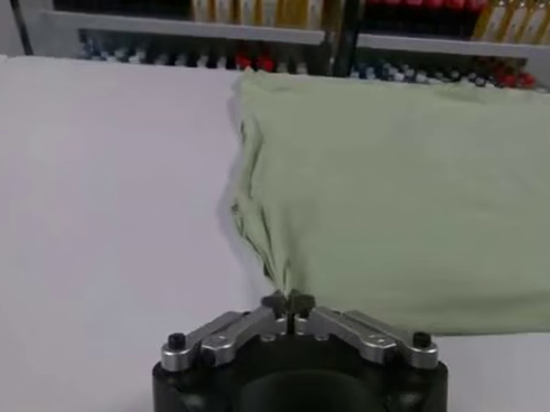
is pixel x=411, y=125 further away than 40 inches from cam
no
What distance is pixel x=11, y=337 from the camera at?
8.9 inches.
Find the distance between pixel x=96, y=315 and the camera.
The camera is 9.7 inches from pixel x=96, y=315.
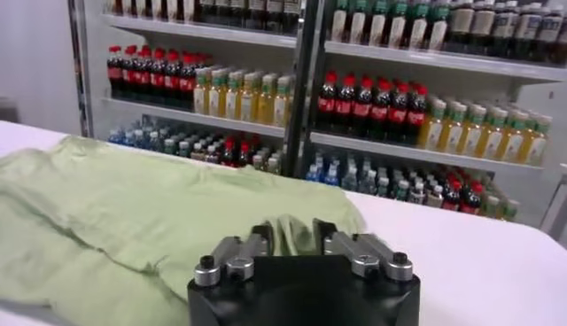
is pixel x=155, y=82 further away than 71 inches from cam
no
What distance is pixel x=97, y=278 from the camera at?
10.7 inches.
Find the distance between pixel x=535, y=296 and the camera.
The camera is 11.8 inches from pixel x=535, y=296.
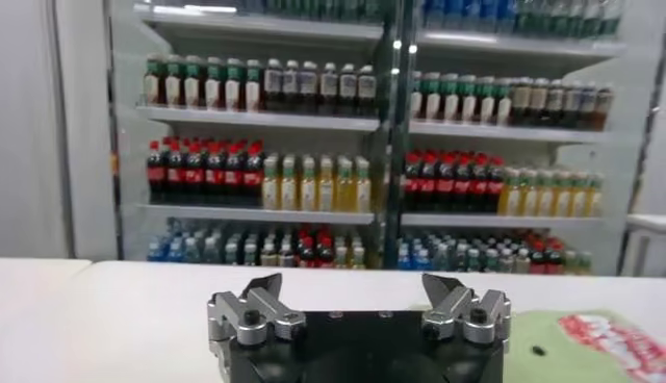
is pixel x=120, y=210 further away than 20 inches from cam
yes
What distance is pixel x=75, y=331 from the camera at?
16.3 inches.
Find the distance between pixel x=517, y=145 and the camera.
The camera is 66.9 inches from pixel x=517, y=145.
